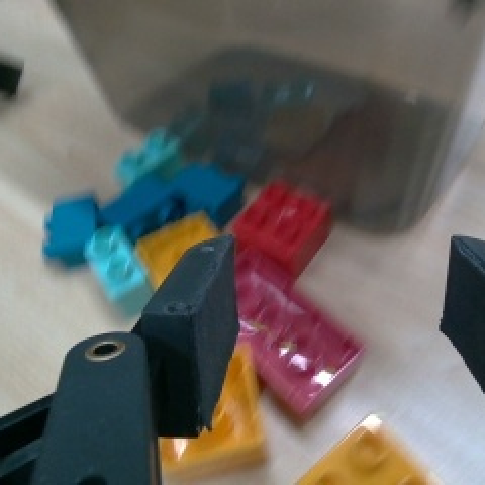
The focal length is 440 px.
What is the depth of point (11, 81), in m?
0.277
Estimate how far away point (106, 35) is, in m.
0.202
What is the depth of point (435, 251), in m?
0.195
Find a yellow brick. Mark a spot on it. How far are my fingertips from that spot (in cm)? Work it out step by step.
Where the fingertips would meet: at (340, 267), depth ≈ 11.2 cm
Yellow brick: at (162, 247), depth ≈ 18.8 cm
Ahead = object depth - fingertip depth = 18.8 - 11.2 = 7.6 cm
Right of the fingertips ≈ -7.0 cm
Down from the fingertips ≈ -0.4 cm
Straight-line distance = sqrt(ahead^2 + right^2 + down^2) = sqrt(7.6^2 + (-7.0)^2 + (-0.4)^2) = 10.3 cm
